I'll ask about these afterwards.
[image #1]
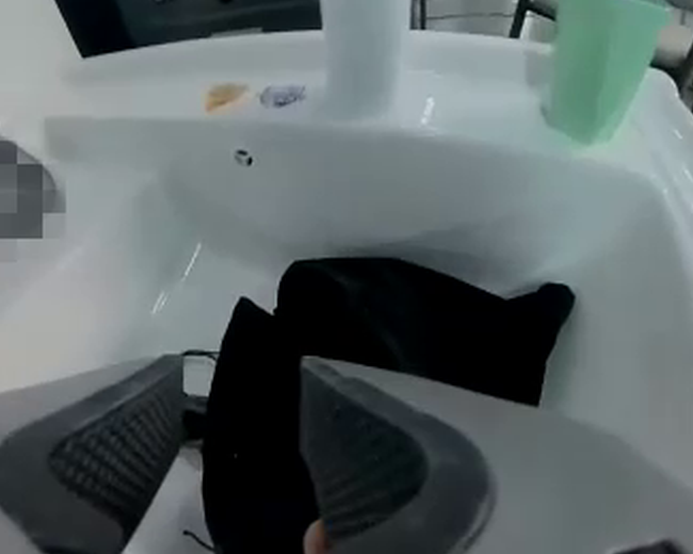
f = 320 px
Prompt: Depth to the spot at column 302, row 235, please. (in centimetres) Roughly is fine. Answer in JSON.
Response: {"value_cm": 28}

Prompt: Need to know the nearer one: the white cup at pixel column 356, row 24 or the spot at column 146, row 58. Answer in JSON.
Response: {"value": "white cup at pixel column 356, row 24"}

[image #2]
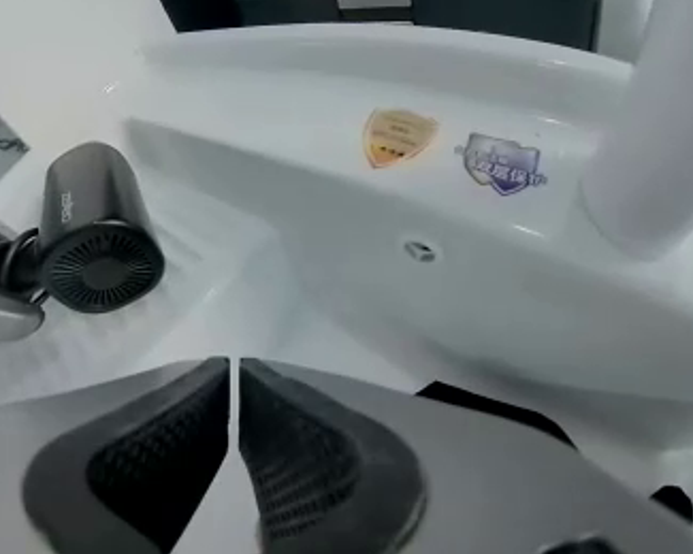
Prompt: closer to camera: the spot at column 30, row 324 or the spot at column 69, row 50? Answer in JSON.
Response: {"value": "spot at column 30, row 324"}

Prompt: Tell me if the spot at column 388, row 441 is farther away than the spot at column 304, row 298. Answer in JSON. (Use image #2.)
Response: {"value": false}

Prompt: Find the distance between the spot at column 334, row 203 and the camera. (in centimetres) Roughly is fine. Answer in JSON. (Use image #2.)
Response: {"value_cm": 18}

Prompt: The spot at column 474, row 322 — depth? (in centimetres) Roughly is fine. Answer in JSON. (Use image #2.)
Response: {"value_cm": 20}

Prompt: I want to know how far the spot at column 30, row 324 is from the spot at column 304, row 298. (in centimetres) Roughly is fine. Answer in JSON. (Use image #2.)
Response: {"value_cm": 20}

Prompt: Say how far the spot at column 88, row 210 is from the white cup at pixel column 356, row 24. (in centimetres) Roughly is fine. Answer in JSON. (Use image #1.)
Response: {"value_cm": 27}

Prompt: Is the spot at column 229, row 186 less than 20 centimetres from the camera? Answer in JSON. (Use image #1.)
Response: {"value": false}

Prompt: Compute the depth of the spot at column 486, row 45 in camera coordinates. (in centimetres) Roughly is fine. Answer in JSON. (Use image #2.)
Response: {"value_cm": 15}

